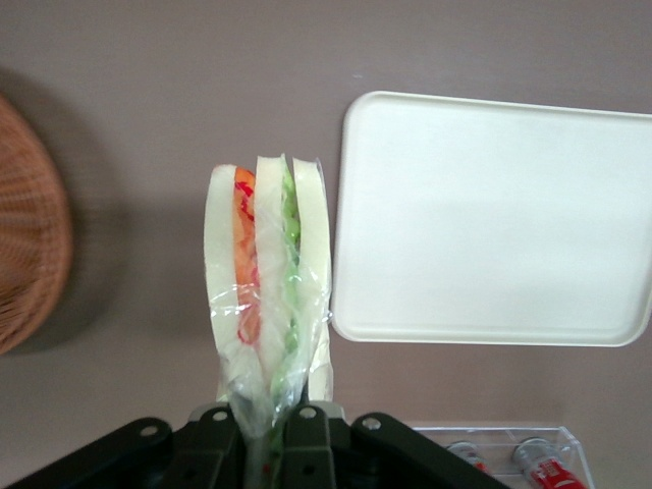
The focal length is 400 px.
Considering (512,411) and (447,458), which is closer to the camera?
(447,458)

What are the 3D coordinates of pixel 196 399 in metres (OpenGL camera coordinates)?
(-0.157, -0.177, -0.465)

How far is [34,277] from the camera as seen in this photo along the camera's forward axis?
0.400 meters

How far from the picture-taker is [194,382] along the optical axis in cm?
46.0

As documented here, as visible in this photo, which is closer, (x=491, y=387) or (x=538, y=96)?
(x=538, y=96)

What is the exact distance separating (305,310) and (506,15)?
404mm

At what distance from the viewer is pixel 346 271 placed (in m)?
0.434

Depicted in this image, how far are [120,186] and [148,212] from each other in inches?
1.43

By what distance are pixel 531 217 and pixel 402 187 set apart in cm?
15.0

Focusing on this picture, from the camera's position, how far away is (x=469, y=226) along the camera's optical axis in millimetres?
432

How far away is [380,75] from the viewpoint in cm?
39.5

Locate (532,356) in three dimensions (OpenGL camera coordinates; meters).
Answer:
(0.247, -0.129, -0.478)

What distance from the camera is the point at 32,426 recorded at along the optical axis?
1.505ft

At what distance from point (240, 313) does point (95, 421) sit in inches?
17.79

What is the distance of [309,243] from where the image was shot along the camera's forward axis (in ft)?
0.466

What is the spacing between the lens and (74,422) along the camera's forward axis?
46.1cm

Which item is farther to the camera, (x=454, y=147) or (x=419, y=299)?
(x=419, y=299)

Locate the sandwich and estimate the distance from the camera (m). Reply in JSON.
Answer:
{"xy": [267, 295], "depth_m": 0.132}
